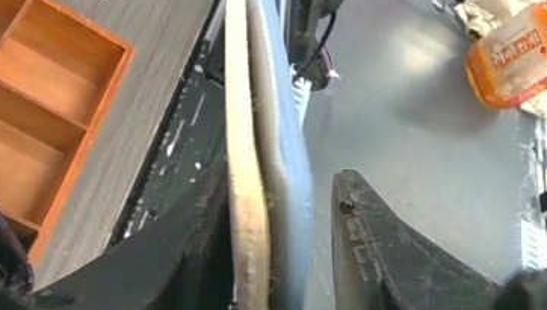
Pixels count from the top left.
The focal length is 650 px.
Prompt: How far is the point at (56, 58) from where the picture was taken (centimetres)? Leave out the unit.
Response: 53.3

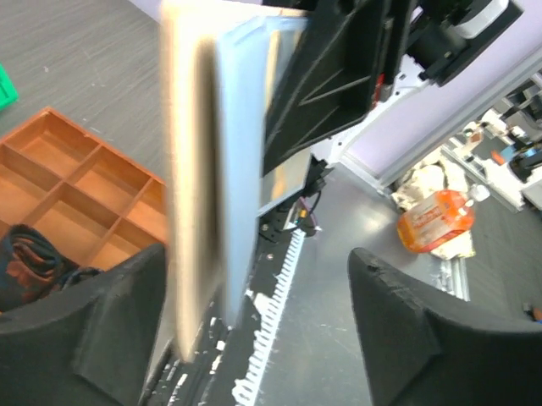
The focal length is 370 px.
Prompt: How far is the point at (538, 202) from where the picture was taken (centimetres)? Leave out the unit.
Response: 414.9

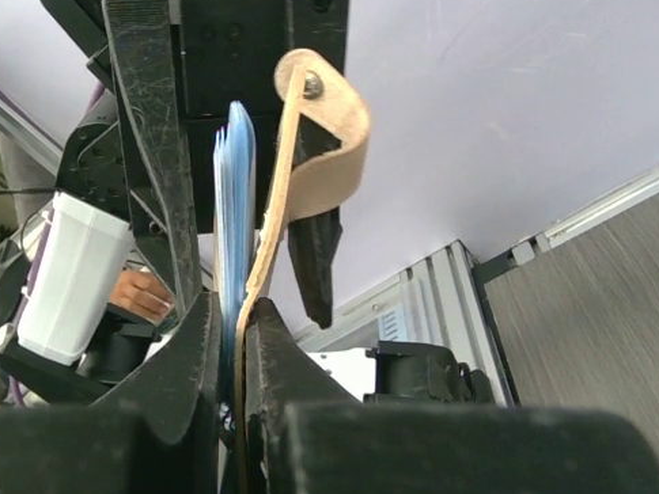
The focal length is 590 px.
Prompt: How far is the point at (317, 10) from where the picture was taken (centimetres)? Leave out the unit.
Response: 20.7

